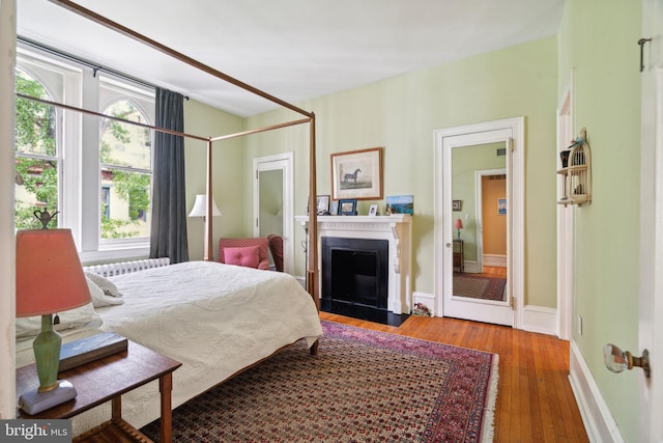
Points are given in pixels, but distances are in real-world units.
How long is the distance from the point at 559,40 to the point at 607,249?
2434mm

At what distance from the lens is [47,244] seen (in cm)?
88

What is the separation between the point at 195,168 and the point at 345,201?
2.23 metres

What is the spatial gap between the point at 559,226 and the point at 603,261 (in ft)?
5.29

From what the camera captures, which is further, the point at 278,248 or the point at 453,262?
the point at 278,248

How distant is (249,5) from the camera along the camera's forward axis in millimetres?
2496

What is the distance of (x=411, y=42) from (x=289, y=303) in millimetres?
2751

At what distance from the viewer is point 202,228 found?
4566 millimetres

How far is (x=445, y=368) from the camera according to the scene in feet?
7.50

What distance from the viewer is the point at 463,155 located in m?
3.39

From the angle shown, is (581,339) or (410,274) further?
(410,274)

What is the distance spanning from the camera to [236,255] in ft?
14.0

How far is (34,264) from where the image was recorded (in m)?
0.84

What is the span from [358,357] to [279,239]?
105 inches

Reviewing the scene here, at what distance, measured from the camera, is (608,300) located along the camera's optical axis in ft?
4.53

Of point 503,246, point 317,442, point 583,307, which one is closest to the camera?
point 317,442

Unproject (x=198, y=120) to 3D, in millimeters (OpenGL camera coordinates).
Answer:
(-1958, 1478, -4484)

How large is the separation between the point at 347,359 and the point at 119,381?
1721 millimetres

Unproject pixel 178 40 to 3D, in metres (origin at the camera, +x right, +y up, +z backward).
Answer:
(-1.51, 1.78, -3.01)

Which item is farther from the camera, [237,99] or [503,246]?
[237,99]

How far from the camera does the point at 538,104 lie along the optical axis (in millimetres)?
2996

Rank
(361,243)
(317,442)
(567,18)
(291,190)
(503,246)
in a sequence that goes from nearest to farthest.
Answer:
(317,442) → (567,18) → (503,246) → (361,243) → (291,190)

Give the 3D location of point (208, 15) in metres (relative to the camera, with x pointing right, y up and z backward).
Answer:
(-1.05, 1.77, -2.61)
